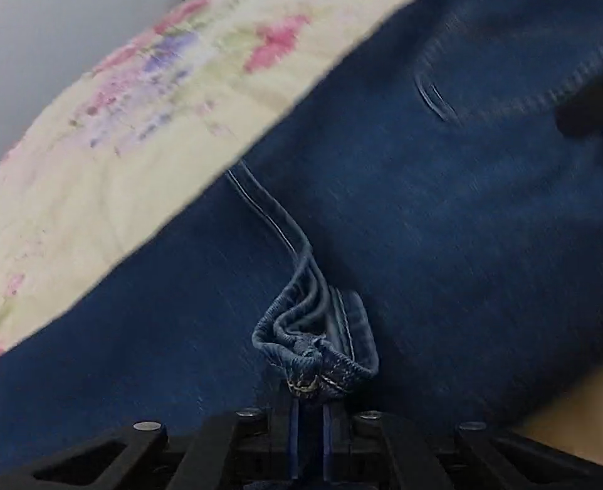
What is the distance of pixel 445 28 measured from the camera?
0.932 ft

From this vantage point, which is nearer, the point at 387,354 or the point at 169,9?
the point at 387,354

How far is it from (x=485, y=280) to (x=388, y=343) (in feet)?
0.15

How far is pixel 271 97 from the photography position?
383mm

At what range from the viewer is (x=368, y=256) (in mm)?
208

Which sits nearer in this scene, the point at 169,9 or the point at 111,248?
the point at 111,248

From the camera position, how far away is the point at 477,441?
85 millimetres

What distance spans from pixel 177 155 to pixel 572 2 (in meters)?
0.34

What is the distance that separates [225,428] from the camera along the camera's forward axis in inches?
3.65

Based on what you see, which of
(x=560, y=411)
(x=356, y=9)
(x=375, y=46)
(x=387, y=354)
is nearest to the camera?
(x=560, y=411)

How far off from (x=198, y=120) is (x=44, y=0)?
172.6 centimetres

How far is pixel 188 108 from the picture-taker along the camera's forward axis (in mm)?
460

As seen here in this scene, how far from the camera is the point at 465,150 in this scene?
0.22m

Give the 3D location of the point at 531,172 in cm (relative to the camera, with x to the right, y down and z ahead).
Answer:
(10.1, -3.4, 18.8)

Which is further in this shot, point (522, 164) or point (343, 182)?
point (343, 182)

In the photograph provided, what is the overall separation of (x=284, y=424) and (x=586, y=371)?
0.11 meters

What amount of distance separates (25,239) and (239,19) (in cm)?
39.6

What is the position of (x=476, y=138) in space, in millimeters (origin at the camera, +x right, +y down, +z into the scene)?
(88, -55, 221)

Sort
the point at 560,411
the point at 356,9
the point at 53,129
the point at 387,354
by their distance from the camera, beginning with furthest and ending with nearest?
1. the point at 53,129
2. the point at 356,9
3. the point at 387,354
4. the point at 560,411

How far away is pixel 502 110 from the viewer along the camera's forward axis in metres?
0.22

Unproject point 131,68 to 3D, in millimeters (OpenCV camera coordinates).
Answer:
(-279, -294, 699)

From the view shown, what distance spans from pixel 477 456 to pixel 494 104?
0.20 metres

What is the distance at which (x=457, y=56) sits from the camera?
266mm
